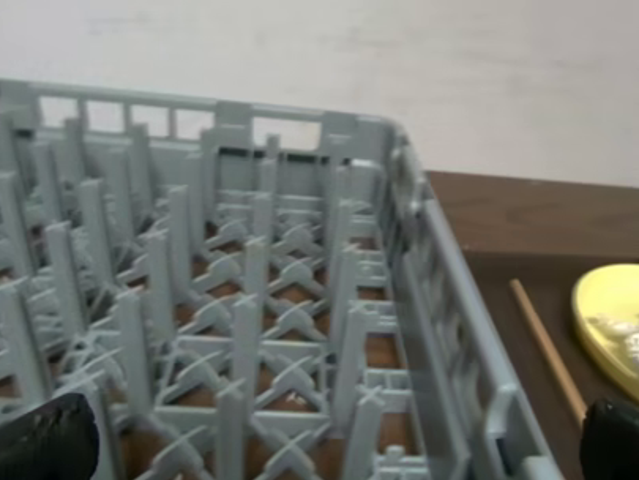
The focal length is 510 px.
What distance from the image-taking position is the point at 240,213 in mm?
466

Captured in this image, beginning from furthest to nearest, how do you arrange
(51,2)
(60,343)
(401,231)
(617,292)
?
(51,2) → (617,292) → (401,231) → (60,343)

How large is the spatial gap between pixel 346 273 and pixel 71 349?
16.8 cm

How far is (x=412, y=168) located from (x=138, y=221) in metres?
0.230

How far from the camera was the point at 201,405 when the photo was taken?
0.285 metres

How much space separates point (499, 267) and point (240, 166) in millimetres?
254

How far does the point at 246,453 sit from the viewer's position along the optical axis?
0.265m

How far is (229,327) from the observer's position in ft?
1.096

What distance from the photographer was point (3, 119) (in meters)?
0.449

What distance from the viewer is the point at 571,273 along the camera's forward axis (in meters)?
0.448

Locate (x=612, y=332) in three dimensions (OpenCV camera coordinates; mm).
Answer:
(223, 70, 381)

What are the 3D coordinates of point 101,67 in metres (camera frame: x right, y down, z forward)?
(-0.234, -0.186, 0.556)

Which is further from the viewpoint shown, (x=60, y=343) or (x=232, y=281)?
(x=232, y=281)

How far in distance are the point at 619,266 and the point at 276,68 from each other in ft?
1.287

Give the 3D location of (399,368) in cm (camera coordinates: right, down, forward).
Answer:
(5.1, 8.2, 32.3)

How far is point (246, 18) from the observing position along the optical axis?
0.538 m

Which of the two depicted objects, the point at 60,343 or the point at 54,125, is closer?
the point at 60,343

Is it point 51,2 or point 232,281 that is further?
point 51,2

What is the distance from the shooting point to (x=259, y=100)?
0.578m

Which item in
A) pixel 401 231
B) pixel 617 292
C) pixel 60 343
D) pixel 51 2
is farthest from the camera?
pixel 51 2

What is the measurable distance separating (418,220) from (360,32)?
0.974 ft

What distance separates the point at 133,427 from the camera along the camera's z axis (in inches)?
10.71
